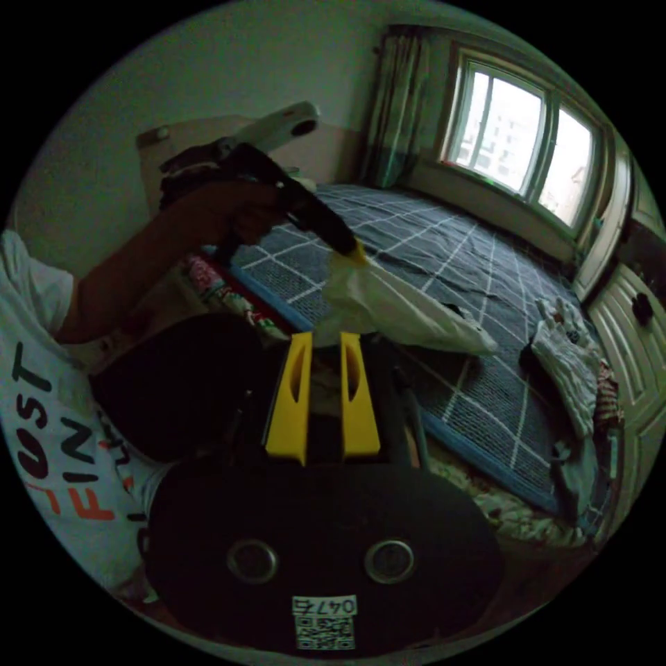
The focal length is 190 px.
Q: Is the surface at [171, 293] in front of the surface at [421, 223], as seen from the camera? (yes/no)
A: Yes
Q: Please tell me whether the surface at [302, 314] or the surface at [388, 266] is farther from the camera.
A: The surface at [388, 266]
Q: Quick one: depth of the surface at [341, 165] (m)?
A: About 1.701 meters
Q: Camera distance of the surface at [446, 444] (m)?
A: About 0.308 meters
Q: How far is the surface at [388, 266] away from the surface at [171, 293] (m)?
A: About 0.800 meters
Q: At what distance from the camera does the surface at [467, 278] appear (m)?
A: About 0.725 meters
